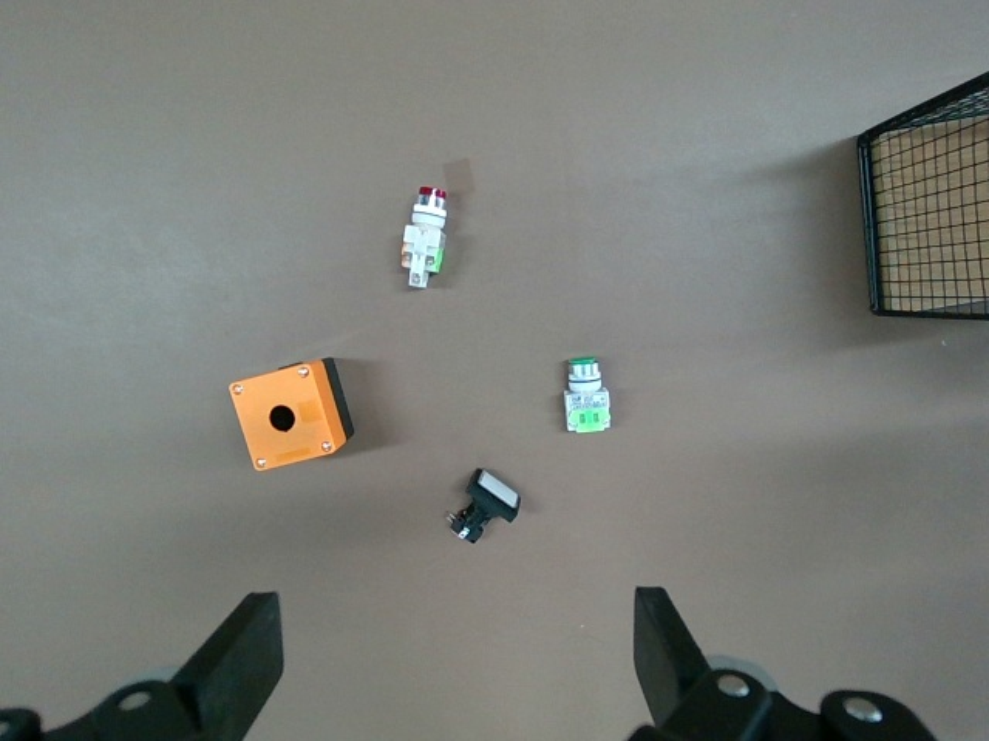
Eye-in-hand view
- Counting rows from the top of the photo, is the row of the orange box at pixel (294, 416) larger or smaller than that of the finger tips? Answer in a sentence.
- The row number is smaller for the orange box at pixel (294, 416).
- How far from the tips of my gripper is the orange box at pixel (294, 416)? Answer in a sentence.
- The orange box lies roughly 14.7 inches from the fingertips.
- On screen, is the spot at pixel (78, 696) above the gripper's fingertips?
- No.
